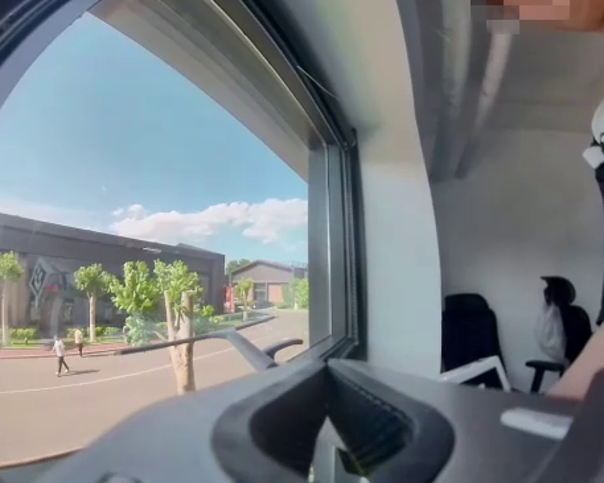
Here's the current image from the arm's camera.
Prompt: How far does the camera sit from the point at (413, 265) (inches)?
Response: Approximately 23.7 in.

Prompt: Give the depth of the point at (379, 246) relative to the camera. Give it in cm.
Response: Approximately 67.4 cm.

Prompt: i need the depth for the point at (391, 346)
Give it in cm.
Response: Approximately 57.7 cm.

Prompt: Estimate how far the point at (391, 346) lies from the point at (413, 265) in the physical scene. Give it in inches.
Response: Approximately 11.2 in.

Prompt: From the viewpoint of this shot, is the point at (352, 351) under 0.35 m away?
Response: No.

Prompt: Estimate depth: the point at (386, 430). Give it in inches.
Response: Approximately 2.0 in.

